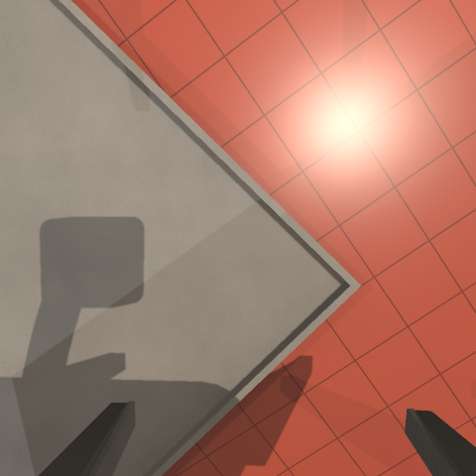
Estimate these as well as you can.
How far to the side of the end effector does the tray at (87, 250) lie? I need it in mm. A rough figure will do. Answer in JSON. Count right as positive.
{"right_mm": -78}
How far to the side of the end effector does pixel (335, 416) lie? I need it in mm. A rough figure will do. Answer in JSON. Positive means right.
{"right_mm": 37}
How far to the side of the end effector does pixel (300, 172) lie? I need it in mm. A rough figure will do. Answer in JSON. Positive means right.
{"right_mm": 17}
